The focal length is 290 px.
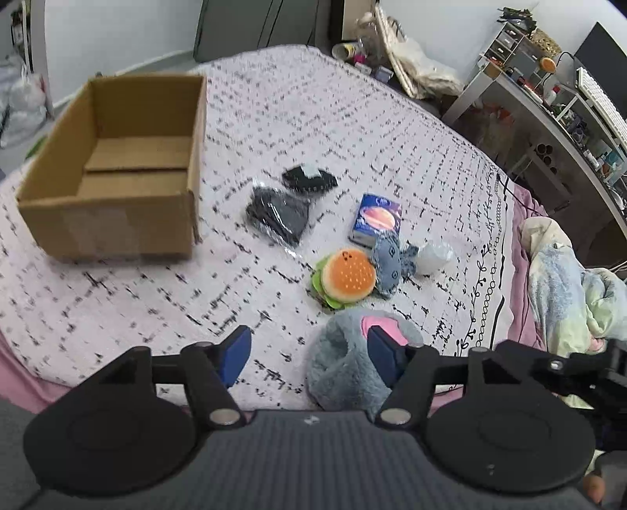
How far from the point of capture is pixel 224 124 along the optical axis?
14.80 inches

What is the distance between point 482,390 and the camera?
62mm

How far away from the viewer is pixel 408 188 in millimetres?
405

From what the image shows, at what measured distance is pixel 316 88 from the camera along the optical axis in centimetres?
51.4

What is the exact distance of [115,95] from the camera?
9.72 inches

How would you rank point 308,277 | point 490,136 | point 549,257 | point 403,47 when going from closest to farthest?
1. point 308,277
2. point 549,257
3. point 403,47
4. point 490,136

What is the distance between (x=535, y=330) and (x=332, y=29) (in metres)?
0.947

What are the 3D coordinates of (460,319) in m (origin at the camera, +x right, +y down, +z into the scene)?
(0.178, 0.070, 0.312)

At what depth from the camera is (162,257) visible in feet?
0.816

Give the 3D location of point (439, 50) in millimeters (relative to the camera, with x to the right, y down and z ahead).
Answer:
(499, -817, 833)

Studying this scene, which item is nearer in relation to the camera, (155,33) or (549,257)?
(549,257)

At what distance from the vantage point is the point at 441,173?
1.564 feet

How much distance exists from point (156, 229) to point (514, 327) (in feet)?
1.493

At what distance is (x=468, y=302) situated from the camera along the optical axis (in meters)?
0.327

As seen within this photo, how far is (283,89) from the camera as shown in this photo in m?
0.458

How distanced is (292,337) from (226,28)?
5.367 feet

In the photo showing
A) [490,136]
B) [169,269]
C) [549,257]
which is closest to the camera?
[169,269]

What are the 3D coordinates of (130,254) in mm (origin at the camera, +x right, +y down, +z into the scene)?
(-158, -6, 220)

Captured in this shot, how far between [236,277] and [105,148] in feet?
0.819

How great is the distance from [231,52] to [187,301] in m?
1.563

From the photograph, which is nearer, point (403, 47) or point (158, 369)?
point (158, 369)

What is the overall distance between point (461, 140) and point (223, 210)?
594mm
